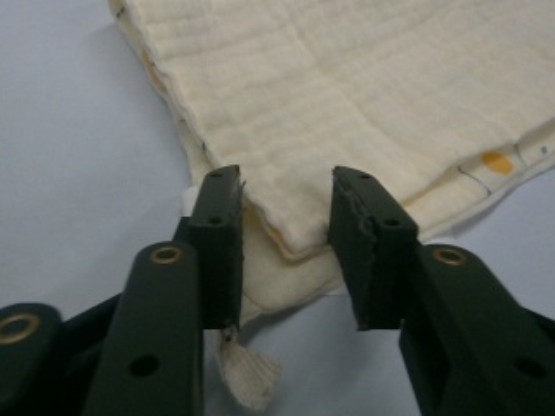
Locate a folded cloth and estimate the distance from the camera (cm). It may not be in the frame, in which case answer None. Answer: (415, 96), 14.8 cm
